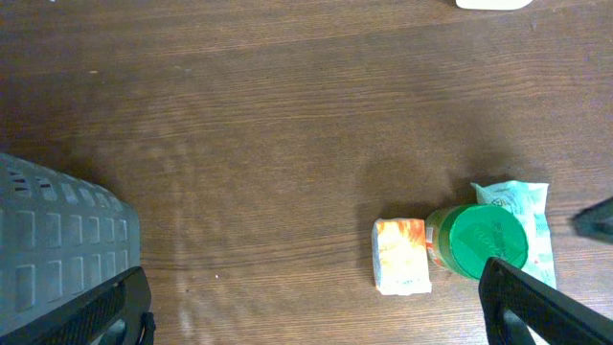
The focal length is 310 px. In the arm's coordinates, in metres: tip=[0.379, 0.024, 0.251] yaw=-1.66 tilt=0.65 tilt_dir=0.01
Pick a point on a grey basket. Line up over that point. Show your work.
Grey basket: pixel (69, 228)
Going straight down, the gripper lands at: (323, 247)
Error right in the picture ≈ -0.195 m
Error up in the picture ≈ 0.017 m
Picture right, in the arm's axes = (cos(yaw), sin(yaw)) = (cos(-1.66), sin(-1.66)) = (-0.089, -0.996)
Picture up, in the arm's axes = (-sin(yaw), cos(yaw)) = (0.996, -0.089)
Move = error right * picture right + error up * picture up = -0.195 * (-0.089, -0.996) + 0.017 * (0.996, -0.089) = (0.034, 0.193) m
Target = tip + move = (0.379, 0.024) + (0.034, 0.193) = (0.413, 0.217) m
Length of the move = sqrt(0.034^2 + 0.193^2) = 0.196 m
Lined up to begin with (within 0.02 m)? 0.196 >= 0.02, so no
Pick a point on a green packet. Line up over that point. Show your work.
Green packet: pixel (520, 196)
Going straight down, the gripper lands at: (323, 247)
Error right in the picture ≈ 0.206 m
Error up in the picture ≈ 0.054 m
Picture right, in the arm's axes = (cos(yaw), sin(yaw)) = (cos(-1.66), sin(-1.66)) = (-0.089, -0.996)
Picture up, in the arm's axes = (-sin(yaw), cos(yaw)) = (0.996, -0.089)
Move = error right * picture right + error up * picture up = 0.206 * (-0.089, -0.996) + 0.054 * (0.996, -0.089) = (0.035, -0.210) m
Target = tip + move = (0.379, 0.024) + (0.035, -0.210) = (0.414, -0.186) m
Length of the move = sqrt(0.035^2 + (-0.210)^2) = 0.213 m
Lined up to begin with (within 0.02 m)? 0.213 >= 0.02, so no
